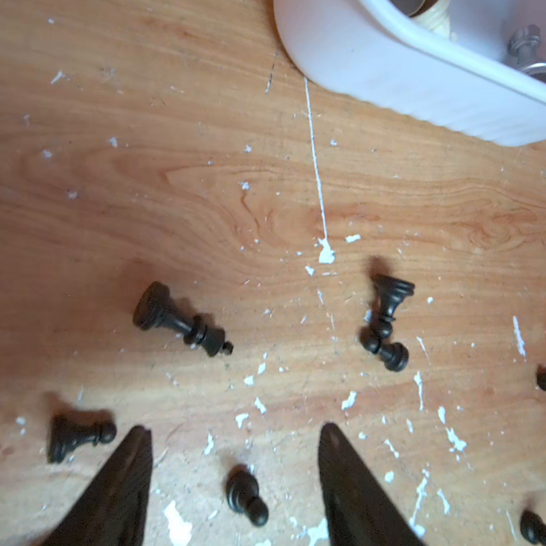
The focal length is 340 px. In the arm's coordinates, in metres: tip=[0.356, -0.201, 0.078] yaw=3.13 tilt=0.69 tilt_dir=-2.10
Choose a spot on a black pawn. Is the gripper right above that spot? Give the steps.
Black pawn: pixel (245, 502)
Spot straight below the gripper: (181, 386)
Gap right in the image: about 0.027 m
Gap up in the image: about -0.046 m
Image right, in the arm's axes = (cos(yaw), sin(yaw)) = (cos(3.13), sin(3.13)) = (-1.000, 0.012)
Image up, in the arm's axes = (-sin(yaw), cos(yaw)) = (-0.012, -1.000)
Move = gap right * image right + gap up * image up = 0.027 * (-1.000, 0.012) + (-0.046) * (-0.012, -1.000) = (-0.026, 0.046) m
Target = tip + move = (0.356, -0.201) + (-0.026, 0.046) = (0.330, -0.155) m
Length of the move = sqrt((-0.026)^2 + 0.046^2) = 0.053 m
Lined up (within 0.02 m)? 0.053 >= 0.02, so no
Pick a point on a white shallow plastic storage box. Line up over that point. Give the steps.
White shallow plastic storage box: pixel (355, 45)
Spot straight below the gripper: (181, 386)
Gap right in the image: about 0.064 m
Gap up in the image: about 0.141 m
Image right, in the arm's axes = (cos(yaw), sin(yaw)) = (cos(3.13), sin(3.13)) = (-1.000, 0.012)
Image up, in the arm's axes = (-sin(yaw), cos(yaw)) = (-0.012, -1.000)
Move = gap right * image right + gap up * image up = 0.064 * (-1.000, 0.012) + 0.141 * (-0.012, -1.000) = (-0.066, -0.140) m
Target = tip + move = (0.356, -0.201) + (-0.066, -0.140) = (0.290, -0.341) m
Length of the move = sqrt((-0.066)^2 + (-0.140)^2) = 0.155 m
Lined up already (within 0.02 m)? 0.155 >= 0.02, so no
